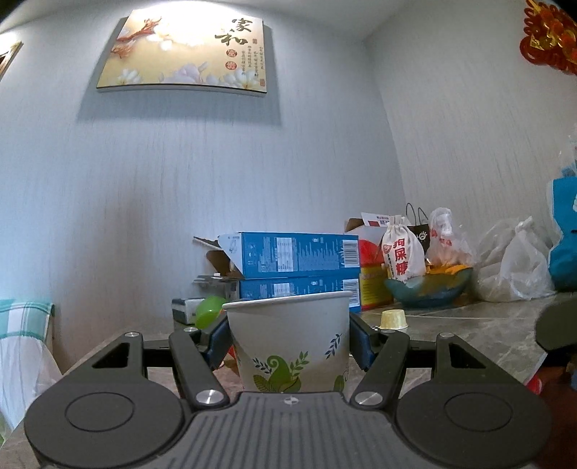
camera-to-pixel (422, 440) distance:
4.1 centimetres
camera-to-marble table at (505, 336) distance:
23.3 centimetres
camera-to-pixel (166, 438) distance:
4.2 centimetres
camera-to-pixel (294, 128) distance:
98.0 centimetres
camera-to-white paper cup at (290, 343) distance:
10.9 centimetres
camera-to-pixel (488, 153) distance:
74.8 centimetres
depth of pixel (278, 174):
93.0 centimetres
